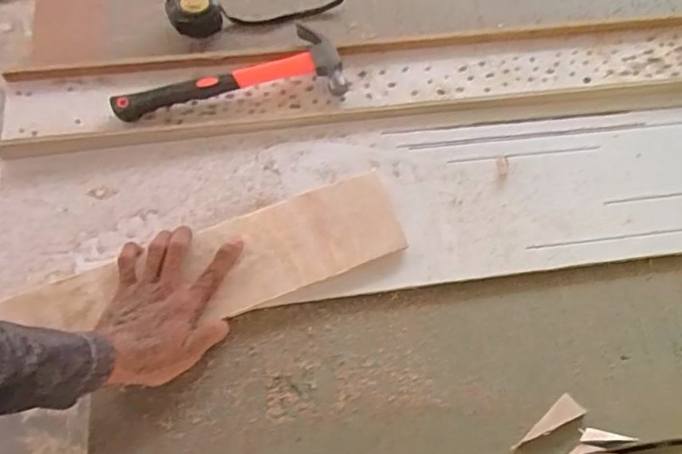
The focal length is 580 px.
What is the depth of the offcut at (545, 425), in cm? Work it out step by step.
Edges: (570, 394), (513, 451)
Real span ≈ 8.0 cm
Span in pixels = √((570 − 513)² + (451 − 394)²) = 81 px
Depth = focal length × real span / span in pixels = 580 × 8.0 / 81 = 57.3 cm
